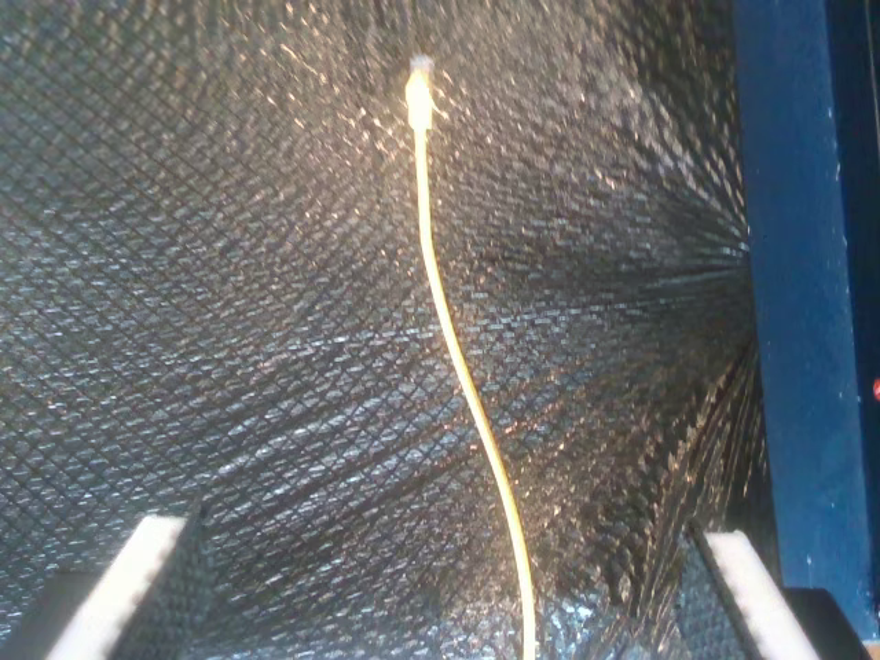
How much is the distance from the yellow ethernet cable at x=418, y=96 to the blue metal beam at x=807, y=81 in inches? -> It comes to 9.6 inches.
